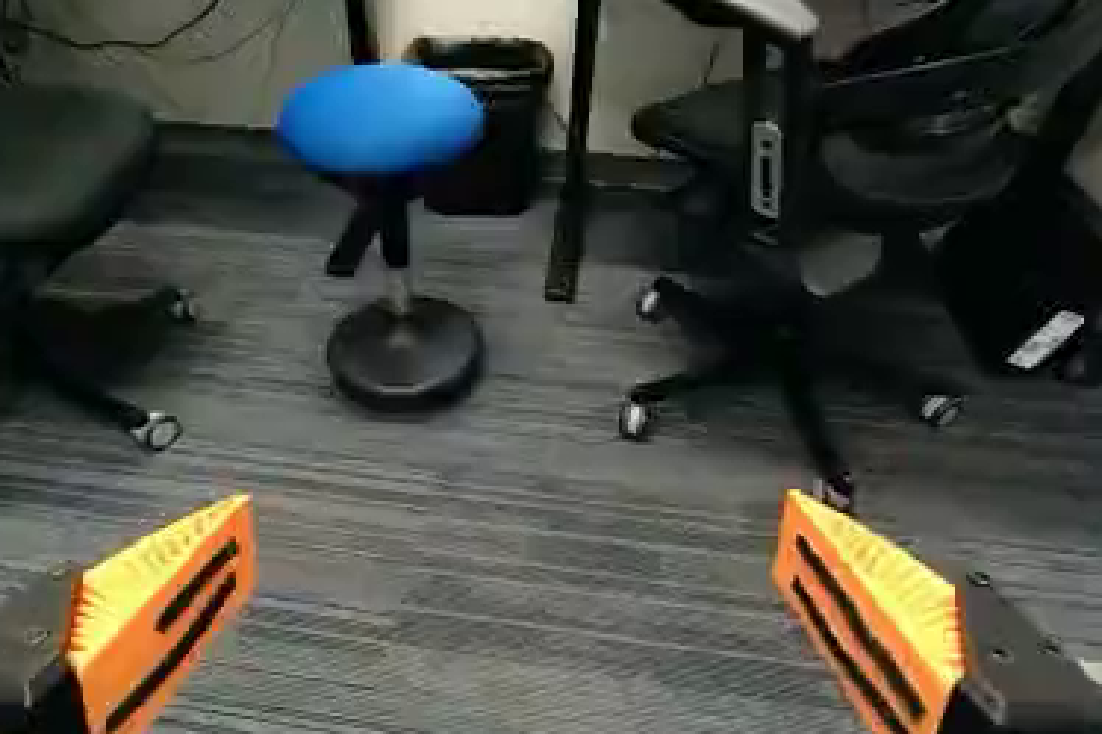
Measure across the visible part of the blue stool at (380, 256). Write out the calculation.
Actual size ≈ 60.3 cm
Opposite edges: (380, 66), (380, 408)
Size in pixels = 408 − 66 = 342 px
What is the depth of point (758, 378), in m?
1.46
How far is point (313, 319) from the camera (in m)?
1.61
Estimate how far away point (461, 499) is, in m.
1.23
